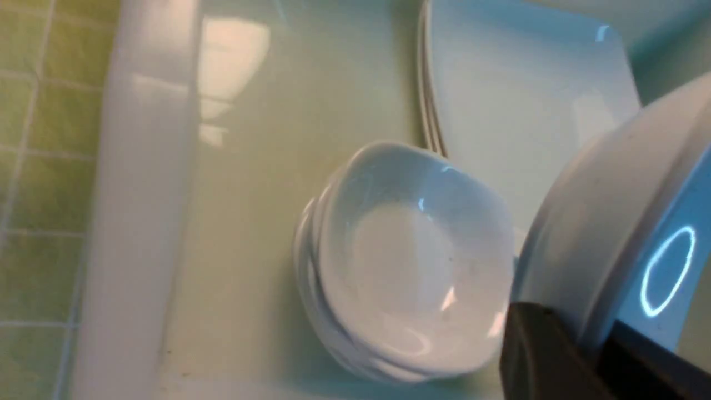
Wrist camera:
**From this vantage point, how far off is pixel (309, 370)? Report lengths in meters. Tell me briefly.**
About 0.312 meters from the camera.

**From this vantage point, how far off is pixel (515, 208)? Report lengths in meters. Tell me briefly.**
About 0.411 meters from the camera.

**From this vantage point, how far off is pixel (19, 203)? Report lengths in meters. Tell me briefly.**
About 0.284 meters from the camera.

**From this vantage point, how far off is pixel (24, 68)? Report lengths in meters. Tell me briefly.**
About 0.312 meters from the camera.

